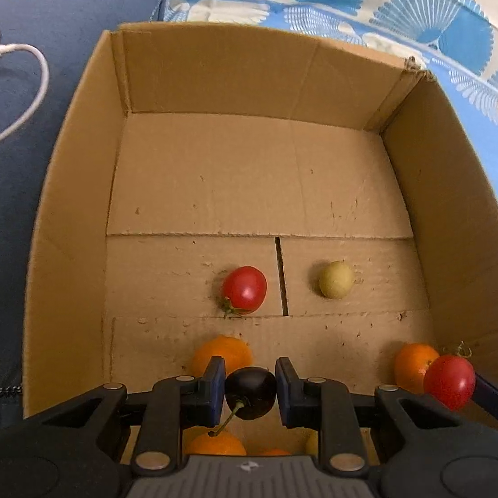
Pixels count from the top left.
Let me know whether the pale yellow round fruit near (336, 281) exceeds 61 mm in width.
1) Yes 2) No
=> 2
Of the pale yellow round fruit near (336, 281) and the red tomato near (450, 379), which lies nearer to the camera?
1) the pale yellow round fruit 2) the red tomato
=> 2
